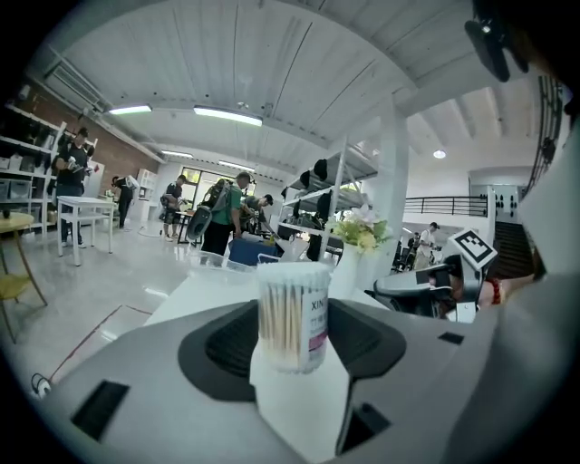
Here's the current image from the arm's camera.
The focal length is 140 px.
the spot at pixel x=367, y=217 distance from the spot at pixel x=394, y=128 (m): 1.49
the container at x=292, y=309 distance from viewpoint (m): 0.08
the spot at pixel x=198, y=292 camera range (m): 0.35
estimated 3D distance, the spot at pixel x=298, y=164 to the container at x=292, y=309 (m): 4.42
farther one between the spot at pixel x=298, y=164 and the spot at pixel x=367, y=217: spot at pixel x=298, y=164
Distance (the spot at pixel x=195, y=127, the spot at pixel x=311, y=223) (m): 3.60
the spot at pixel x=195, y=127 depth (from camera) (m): 2.43
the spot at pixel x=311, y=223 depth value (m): 2.06
